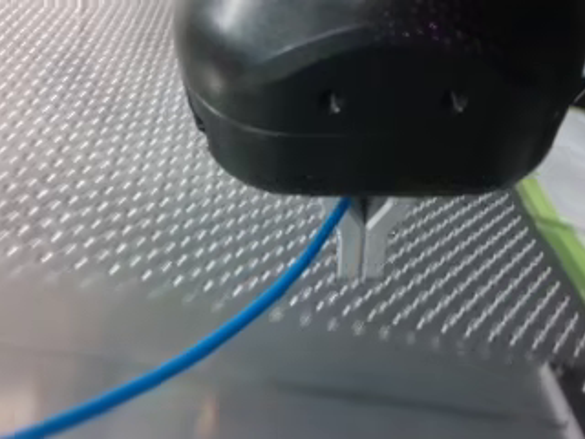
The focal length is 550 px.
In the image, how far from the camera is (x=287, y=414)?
312mm

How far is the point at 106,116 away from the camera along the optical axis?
1.646 feet

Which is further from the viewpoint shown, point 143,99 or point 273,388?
point 143,99

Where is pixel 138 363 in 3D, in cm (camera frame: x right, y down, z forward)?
(-8.6, 8.0, 31.2)

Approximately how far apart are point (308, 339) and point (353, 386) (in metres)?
0.043

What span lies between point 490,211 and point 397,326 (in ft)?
0.797

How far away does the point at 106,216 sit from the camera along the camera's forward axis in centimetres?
39.9

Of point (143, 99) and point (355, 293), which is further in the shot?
point (143, 99)

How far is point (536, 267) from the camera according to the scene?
1.692 ft

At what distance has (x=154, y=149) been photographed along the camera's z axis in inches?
19.02

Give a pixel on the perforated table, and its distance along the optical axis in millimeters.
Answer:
(64, 138), 458 millimeters

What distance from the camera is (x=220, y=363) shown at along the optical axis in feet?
1.075

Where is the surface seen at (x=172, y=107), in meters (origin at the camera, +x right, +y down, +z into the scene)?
(-0.116, -0.109, 0.550)

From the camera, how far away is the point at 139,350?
31.9 centimetres

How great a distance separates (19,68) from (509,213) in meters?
0.500

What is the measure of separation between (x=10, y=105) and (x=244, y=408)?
32.7cm

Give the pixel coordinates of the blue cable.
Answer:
(229, 330)

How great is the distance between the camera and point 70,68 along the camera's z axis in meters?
0.549

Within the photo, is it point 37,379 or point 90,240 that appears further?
point 90,240
